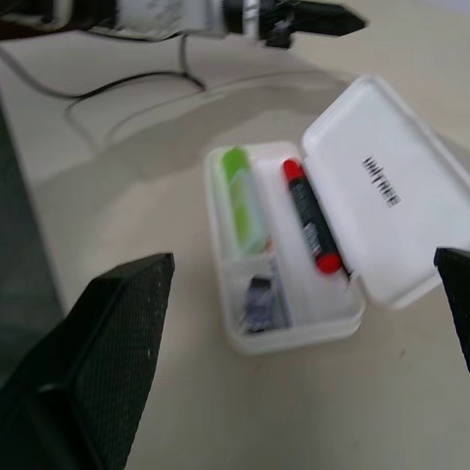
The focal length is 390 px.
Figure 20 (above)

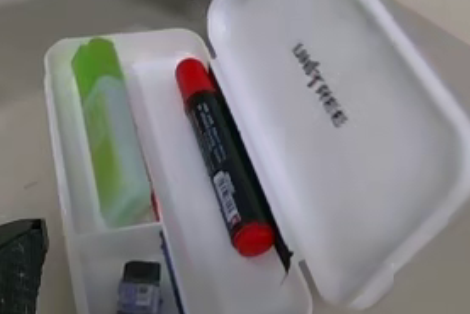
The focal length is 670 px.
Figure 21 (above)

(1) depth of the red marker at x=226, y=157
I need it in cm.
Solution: 29.4 cm
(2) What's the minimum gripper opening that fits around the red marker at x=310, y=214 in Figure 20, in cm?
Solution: 1.7 cm
